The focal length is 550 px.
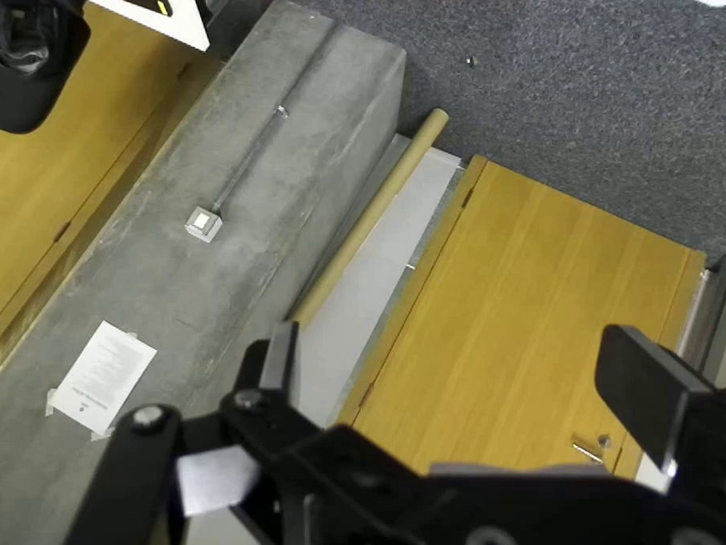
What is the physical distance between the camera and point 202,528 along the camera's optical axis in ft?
6.60

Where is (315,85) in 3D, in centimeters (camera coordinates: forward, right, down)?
(207.7, -18.4, -71.1)

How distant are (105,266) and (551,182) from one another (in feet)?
6.04

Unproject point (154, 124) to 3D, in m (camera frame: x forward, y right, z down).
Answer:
(2.550, -0.989, -0.703)

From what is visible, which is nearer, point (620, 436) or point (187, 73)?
point (620, 436)

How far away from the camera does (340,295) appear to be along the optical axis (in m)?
2.35

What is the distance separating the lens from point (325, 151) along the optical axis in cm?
198.1

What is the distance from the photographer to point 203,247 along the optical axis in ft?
6.03

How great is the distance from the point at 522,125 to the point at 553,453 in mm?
1270

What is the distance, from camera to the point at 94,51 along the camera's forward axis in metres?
2.65

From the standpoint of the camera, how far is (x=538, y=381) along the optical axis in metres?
2.18

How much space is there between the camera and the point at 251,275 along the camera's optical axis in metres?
1.81

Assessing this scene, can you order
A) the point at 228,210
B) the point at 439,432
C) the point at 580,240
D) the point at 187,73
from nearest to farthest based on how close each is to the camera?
the point at 228,210, the point at 439,432, the point at 580,240, the point at 187,73

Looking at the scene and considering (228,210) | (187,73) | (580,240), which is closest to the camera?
(228,210)

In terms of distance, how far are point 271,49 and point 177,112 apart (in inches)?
27.60

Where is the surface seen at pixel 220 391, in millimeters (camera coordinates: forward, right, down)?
(1874, -497, 412)

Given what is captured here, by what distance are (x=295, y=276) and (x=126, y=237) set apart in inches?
24.46

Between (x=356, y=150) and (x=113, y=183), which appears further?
(x=113, y=183)

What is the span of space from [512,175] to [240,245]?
1.31 metres

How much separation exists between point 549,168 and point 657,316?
2.459 feet

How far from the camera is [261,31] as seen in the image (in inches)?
85.02

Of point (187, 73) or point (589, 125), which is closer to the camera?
point (589, 125)

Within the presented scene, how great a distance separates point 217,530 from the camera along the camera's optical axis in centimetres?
201.2
